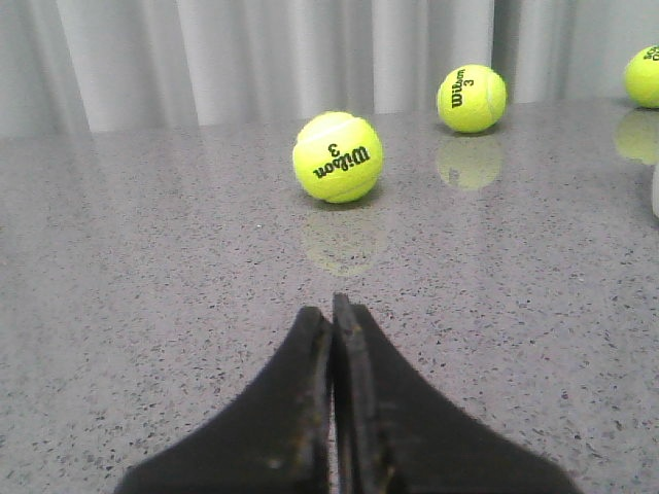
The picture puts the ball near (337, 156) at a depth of 14.1 inches.
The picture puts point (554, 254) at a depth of 11.6 inches.
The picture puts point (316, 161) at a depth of 14.2 inches.
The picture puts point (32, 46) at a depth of 24.9 inches.
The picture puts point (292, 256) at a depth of 12.6 inches.
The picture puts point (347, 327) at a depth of 4.1 inches.
